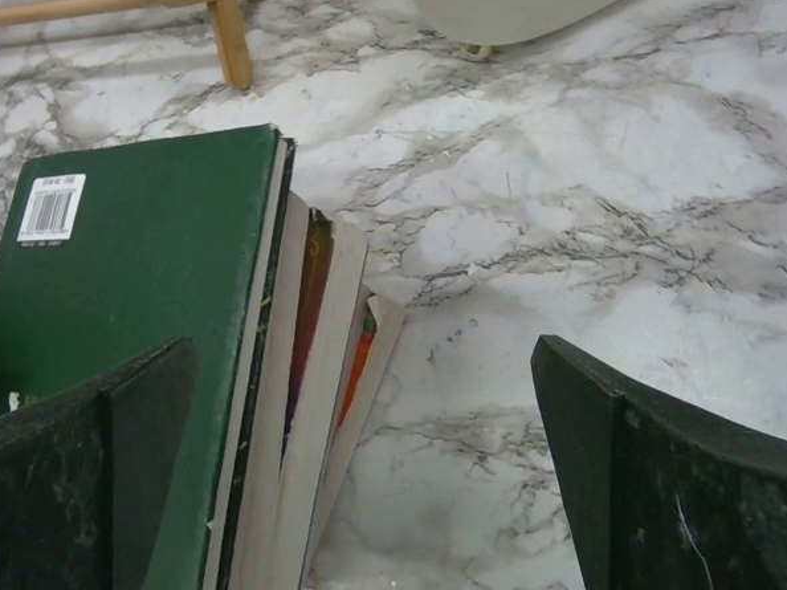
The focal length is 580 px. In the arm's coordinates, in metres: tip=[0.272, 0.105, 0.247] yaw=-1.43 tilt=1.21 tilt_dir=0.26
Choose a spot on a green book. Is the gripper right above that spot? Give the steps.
Green book: pixel (135, 265)
Going straight down, the gripper lands at: (487, 412)
Error right in the image ~ -0.110 m
Error up in the image ~ 0.047 m
Image right, in the arm's axes = (cos(yaw), sin(yaw)) = (cos(-1.43), sin(-1.43)) = (0.140, -0.990)
Image up, in the arm's axes = (-sin(yaw), cos(yaw)) = (0.990, 0.140)
Move = error right * image right + error up * image up = -0.110 * (0.140, -0.990) + 0.047 * (0.990, 0.140) = (0.031, 0.115) m
Target = tip + move = (0.272, 0.105) + (0.031, 0.115) = (0.303, 0.220) m
Distance to move = sqrt(0.031**2 + 0.115**2) = 0.119 m
Lined up (within 0.02 m)? 0.119 >= 0.02, so no
